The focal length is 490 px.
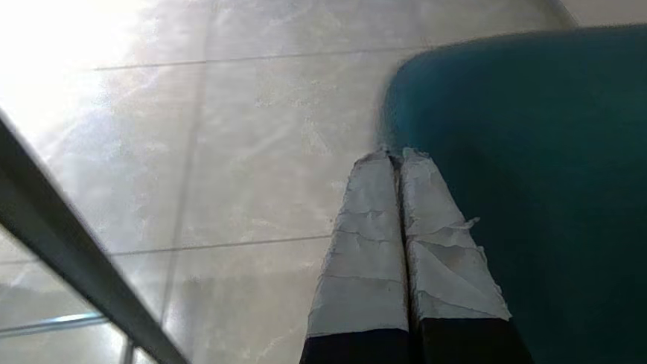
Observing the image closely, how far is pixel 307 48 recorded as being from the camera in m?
1.33

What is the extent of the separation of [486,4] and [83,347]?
1357 millimetres

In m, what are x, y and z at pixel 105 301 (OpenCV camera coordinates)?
(-0.254, 0.140, 0.577)

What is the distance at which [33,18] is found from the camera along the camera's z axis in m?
1.46

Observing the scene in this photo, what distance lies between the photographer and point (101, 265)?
558 mm

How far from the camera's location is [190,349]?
2.589 feet

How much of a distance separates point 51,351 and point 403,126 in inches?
31.23

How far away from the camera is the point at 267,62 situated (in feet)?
4.26

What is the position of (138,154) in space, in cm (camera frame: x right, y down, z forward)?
(-40.4, -5.9, 109.1)

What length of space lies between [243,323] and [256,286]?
0.07m

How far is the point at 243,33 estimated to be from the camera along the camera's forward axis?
4.538 feet

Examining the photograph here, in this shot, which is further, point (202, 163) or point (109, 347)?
point (202, 163)

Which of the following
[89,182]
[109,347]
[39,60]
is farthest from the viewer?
[39,60]

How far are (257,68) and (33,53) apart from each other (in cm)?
61.8

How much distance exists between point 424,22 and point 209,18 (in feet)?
2.04

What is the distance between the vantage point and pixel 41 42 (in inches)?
54.46

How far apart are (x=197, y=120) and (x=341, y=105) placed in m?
0.34

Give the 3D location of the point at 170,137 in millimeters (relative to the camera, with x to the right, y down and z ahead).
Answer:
(-346, -100, 1125)

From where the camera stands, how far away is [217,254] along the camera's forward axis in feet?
2.98

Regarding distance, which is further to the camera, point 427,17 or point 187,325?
point 427,17

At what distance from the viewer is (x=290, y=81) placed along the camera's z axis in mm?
1244

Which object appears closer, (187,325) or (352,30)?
(187,325)

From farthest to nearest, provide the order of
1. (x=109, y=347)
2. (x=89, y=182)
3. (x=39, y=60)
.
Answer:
(x=39, y=60), (x=89, y=182), (x=109, y=347)
